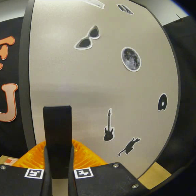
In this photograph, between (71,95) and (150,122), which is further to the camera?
(150,122)

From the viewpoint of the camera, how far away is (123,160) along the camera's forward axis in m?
0.200

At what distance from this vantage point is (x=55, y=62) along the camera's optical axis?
0.136 metres

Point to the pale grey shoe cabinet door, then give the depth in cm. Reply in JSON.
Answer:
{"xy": [75, 79], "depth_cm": 14.8}

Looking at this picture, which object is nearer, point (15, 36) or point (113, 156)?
point (113, 156)

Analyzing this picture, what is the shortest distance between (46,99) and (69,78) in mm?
46

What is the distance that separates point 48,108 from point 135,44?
0.189m

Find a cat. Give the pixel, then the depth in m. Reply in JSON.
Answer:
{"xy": [129, 147], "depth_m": 0.196}

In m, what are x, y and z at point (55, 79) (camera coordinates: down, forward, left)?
(-0.029, 0.139, 0.057)

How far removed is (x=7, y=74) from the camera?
0.487 m

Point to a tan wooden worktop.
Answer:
(156, 174)

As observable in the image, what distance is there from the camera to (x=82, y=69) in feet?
0.489

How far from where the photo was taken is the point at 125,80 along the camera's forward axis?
6.73 inches

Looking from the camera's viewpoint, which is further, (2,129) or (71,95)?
(2,129)

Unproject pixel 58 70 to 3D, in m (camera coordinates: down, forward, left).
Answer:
(-0.043, 0.139, 0.052)

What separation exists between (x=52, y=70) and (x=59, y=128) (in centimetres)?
8.7

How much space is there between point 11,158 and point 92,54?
2.245 ft

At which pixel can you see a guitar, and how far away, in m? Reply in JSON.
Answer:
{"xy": [108, 126], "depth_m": 0.171}

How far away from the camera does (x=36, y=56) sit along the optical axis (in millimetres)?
127

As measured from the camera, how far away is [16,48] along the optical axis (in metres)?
0.498

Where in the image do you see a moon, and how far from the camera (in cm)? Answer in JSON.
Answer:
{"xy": [130, 59], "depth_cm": 17.1}

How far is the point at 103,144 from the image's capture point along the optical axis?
0.173 metres
